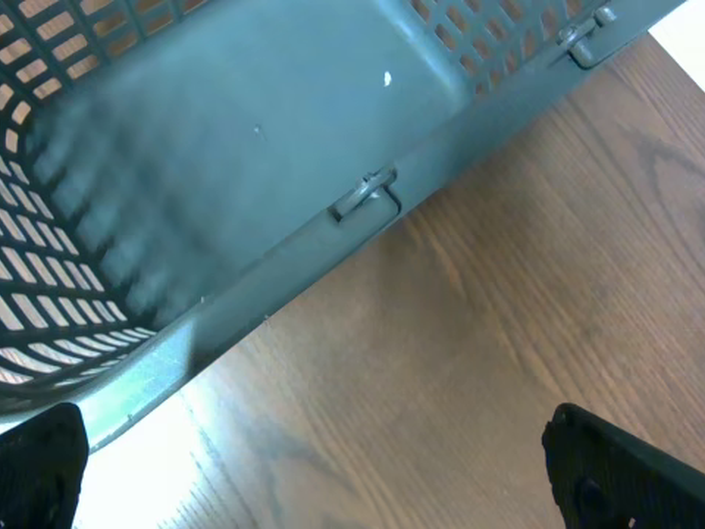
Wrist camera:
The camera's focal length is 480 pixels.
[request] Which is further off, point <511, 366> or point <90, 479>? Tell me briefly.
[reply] I'd go with point <511, 366>.
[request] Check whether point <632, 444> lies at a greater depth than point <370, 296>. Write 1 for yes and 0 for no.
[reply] 0
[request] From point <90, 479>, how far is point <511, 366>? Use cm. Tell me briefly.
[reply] Roughly 37.5 centimeters in a straight line.
